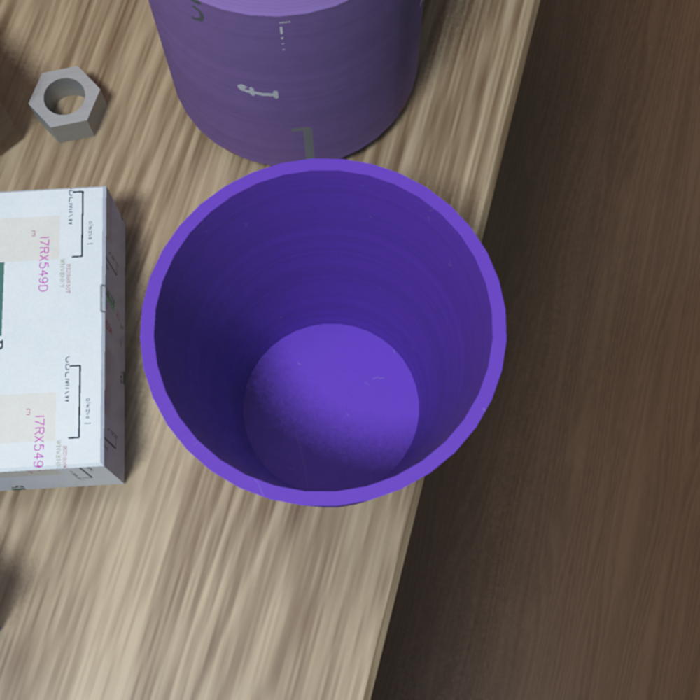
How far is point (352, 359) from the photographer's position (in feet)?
1.03

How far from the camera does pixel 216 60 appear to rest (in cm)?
28.0

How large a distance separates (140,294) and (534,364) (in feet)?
2.43

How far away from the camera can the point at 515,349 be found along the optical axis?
1028 mm

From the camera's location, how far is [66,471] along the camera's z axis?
28.5 cm

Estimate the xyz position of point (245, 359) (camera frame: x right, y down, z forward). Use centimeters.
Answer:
(-2.9, 0.3, 30.4)

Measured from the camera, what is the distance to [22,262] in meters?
0.30

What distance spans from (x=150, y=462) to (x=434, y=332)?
9.1 cm

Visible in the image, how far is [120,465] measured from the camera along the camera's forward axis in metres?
0.30

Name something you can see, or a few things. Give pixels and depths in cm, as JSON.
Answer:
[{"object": "nut", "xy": [61, 89], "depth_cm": 33.9}]

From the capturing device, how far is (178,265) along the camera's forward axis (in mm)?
246

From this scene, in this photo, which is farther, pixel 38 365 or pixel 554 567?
pixel 554 567

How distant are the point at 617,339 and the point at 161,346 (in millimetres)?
843

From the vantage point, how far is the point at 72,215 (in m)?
0.30

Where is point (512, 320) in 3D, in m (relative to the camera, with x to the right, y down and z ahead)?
(0.155, -0.028, 1.037)

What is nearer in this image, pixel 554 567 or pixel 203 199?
pixel 203 199

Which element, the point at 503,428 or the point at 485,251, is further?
the point at 503,428

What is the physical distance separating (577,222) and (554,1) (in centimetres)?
25.3
